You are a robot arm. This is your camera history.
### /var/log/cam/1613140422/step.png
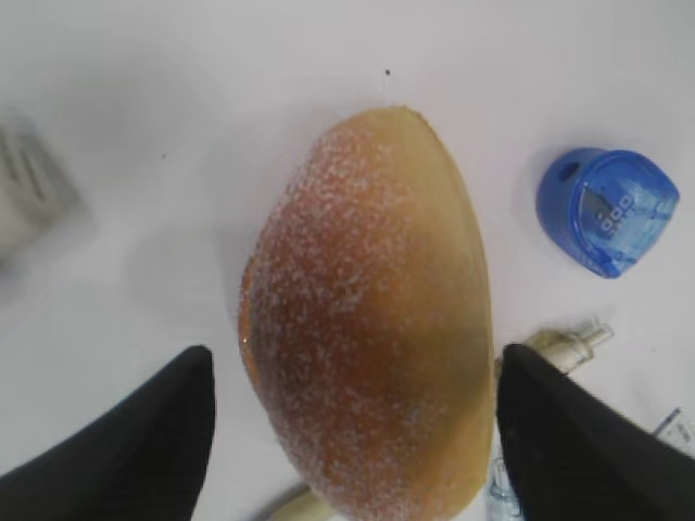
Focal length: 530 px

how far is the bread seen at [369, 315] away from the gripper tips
Approx. 24 mm
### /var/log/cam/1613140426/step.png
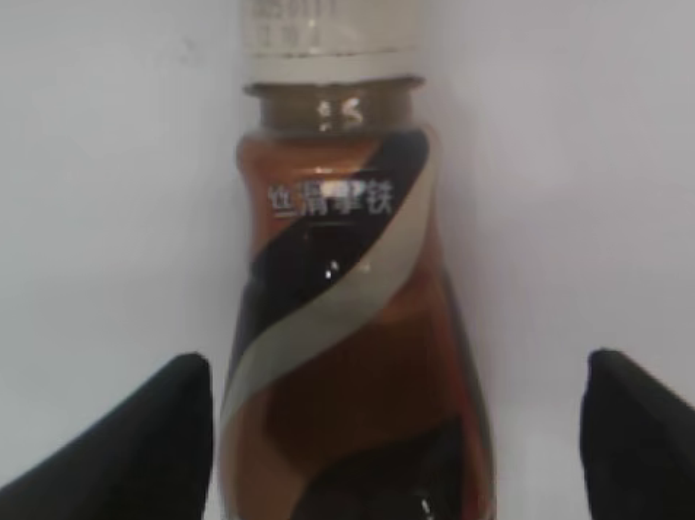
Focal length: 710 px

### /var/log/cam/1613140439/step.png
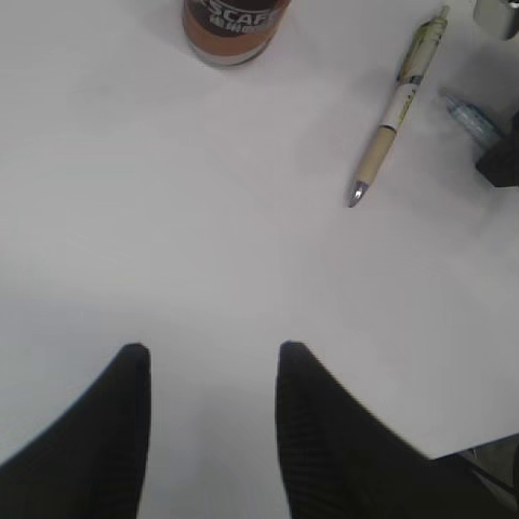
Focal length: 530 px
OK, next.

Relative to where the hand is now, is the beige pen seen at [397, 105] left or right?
Right
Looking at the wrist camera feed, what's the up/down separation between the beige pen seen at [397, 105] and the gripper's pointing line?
Up by 31 mm
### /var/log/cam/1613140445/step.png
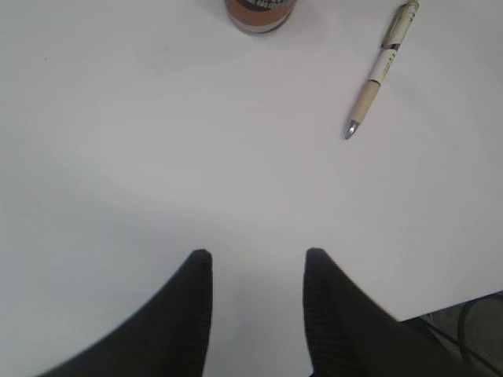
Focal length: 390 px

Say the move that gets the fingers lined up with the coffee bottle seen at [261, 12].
Right by 3 mm and up by 82 mm
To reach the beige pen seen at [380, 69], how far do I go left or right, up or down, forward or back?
Right by 107 mm, up by 38 mm and forward by 245 mm
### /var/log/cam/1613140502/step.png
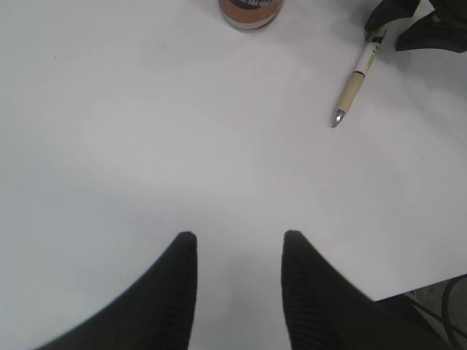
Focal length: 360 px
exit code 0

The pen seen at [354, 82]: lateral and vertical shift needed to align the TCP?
Right by 106 mm and up by 23 mm
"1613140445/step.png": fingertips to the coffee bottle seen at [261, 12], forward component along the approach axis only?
Approx. 208 mm
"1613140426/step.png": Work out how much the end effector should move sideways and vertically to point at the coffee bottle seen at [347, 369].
Left by 8 mm and up by 7 mm
